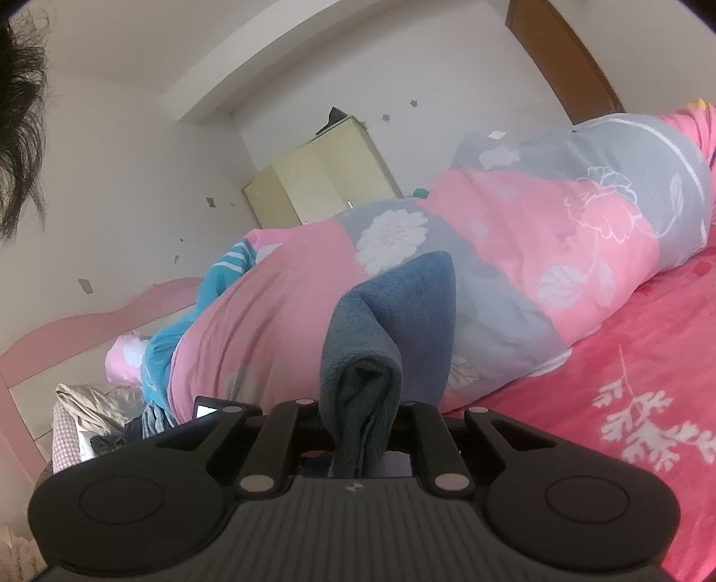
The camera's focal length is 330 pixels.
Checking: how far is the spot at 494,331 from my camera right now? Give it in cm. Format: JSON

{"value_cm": 33.6}

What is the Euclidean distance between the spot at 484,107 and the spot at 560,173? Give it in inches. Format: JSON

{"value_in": 93.3}

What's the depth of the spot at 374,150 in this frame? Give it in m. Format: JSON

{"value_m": 2.288}

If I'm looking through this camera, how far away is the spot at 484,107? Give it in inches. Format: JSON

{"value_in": 84.9}

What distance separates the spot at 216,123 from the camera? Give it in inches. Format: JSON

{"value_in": 100.1}

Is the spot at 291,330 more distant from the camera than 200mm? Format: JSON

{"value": true}

